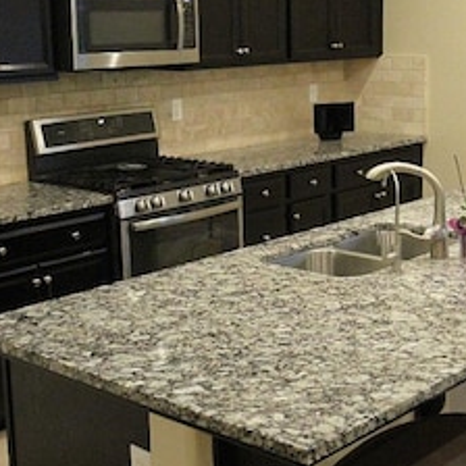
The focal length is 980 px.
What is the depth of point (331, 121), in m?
5.82
